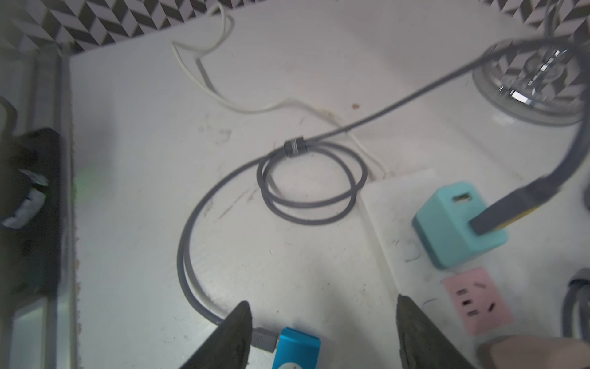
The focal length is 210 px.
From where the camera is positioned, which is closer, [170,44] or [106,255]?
[106,255]

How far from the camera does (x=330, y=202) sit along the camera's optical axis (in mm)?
198

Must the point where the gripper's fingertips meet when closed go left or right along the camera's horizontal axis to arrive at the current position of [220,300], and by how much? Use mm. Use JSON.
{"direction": "left", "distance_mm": 71}

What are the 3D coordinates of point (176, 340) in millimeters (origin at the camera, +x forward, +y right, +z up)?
(69, -44, -47)

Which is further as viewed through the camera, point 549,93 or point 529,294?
point 549,93

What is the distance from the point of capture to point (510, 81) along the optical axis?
27.4 cm

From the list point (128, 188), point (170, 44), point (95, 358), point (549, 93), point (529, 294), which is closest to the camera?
point (95, 358)

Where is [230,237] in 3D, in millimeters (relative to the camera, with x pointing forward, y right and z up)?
(190, -71, -40)

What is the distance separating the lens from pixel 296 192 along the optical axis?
0.21m

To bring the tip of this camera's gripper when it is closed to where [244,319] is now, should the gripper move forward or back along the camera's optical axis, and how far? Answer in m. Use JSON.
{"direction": "back", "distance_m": 0.020}

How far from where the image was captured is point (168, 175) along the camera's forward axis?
0.22m

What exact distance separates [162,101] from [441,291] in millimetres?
361

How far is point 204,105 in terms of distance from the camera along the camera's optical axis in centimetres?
27.0

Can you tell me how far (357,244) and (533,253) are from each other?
0.524ft

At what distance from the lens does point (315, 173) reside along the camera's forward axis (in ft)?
0.73

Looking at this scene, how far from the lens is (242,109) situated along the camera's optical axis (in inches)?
10.31

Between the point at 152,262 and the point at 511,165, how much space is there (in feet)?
1.24

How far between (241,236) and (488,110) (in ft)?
1.11

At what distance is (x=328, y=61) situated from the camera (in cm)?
32.0

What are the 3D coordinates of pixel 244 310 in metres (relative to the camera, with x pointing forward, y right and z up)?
(0.077, -0.024, -0.041)

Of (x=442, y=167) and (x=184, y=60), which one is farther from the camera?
(x=184, y=60)

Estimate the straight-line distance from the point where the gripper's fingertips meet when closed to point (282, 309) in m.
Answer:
0.08

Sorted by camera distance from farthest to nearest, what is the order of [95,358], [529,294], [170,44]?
[170,44], [529,294], [95,358]

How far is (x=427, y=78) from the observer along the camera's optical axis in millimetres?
303

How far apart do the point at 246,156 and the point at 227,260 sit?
0.352 ft

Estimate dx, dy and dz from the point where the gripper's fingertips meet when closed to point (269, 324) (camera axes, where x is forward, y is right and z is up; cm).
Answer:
(6.3, -3.0, -4.4)

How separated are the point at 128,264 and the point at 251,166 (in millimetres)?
135
